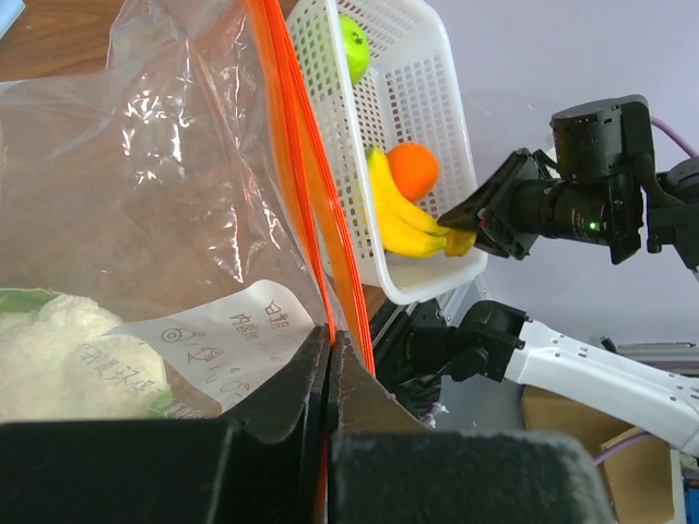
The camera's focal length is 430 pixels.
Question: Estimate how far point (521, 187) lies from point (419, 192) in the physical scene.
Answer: 5.7 inches

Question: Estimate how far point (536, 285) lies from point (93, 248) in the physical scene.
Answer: 28.4 inches

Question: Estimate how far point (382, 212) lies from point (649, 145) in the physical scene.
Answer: 9.9 inches

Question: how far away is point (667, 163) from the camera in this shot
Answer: 22.5 inches

